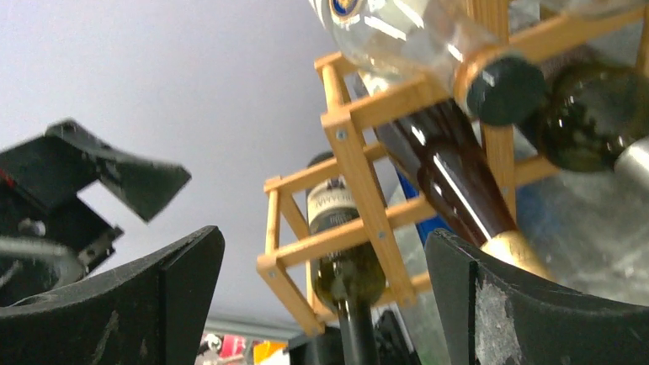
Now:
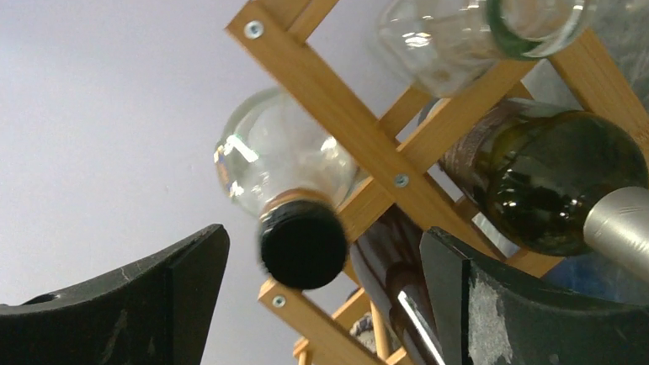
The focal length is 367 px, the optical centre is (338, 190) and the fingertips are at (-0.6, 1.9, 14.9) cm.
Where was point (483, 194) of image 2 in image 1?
[540, 111]
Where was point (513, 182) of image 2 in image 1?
[570, 107]
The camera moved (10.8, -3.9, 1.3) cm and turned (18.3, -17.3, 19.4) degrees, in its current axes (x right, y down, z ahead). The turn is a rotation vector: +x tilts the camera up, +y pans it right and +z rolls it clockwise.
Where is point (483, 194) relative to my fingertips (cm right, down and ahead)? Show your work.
Same point in image 1: (540, 111)
Lens distortion: small
Without the rotation = (540, 111) rotated by (-18.3, 17.3, -19.4) degrees = (672, 129)
Parallax in x = 672 - 483 = 189 px
Pixels from centre = 672 - 338 = 334 px
Depth = (focal length * move right - pixels from centre * move ahead) / parallax = (367 * 10.8 - 334 * 1.3) / 189 = (3963.6 - 434.2) / 189 = 3529.4 / 189 = 18.7 cm
Right of the camera = (x - centre x) * depth / focal length = (483 - 338) * 18.7 / 367 = 7.4 cm
Down from the camera = (y - centre y) * depth / focal length = (194 - 190) * 18.7 / 367 = 0.2 cm
From the fingertips = (right, down, depth) - fingertips = (7.4, 0.2, 18.7) - (-0.6, 1.9, 14.9) = (8.0, -1.7, 3.8) cm
Is that point where the fingertips would close? no
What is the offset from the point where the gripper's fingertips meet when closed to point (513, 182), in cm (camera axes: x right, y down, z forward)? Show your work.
Same point in image 1: (570, 107)
Lens distortion: small
Without the rotation = (570, 107) rotated by (-18.3, 17.3, -19.4) degrees = (709, 110)
Parallax in x = 709 - 513 = 196 px
Pixels from centre = 709 - 338 = 371 px
Depth = (focal length * move right - pixels from centre * move ahead) / parallax = (367 * 10.8 - 371 * 1.3) / 196 = (3963.6 - 482.3) / 196 = 3481.3 / 196 = 17.8 cm
Right of the camera = (x - centre x) * depth / focal length = (513 - 338) * 17.8 / 367 = 8.5 cm
Down from the camera = (y - centre y) * depth / focal length = (182 - 190) * 17.8 / 367 = -0.4 cm
From the fingertips = (right, down, depth) - fingertips = (8.5, -0.4, 17.8) - (-0.6, 1.9, 14.9) = (9.1, -2.3, 2.9) cm
Is that point where the fingertips would close? no
